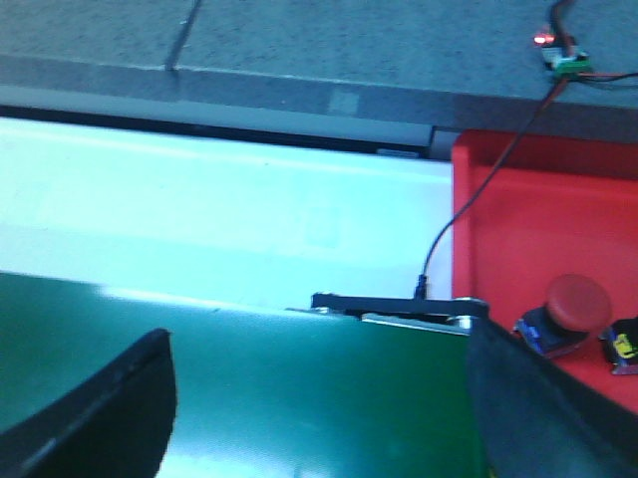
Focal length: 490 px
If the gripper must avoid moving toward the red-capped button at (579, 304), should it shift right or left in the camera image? left
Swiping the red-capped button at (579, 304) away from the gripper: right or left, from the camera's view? right
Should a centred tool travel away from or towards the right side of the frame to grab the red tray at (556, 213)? towards
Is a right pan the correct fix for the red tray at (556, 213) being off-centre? yes
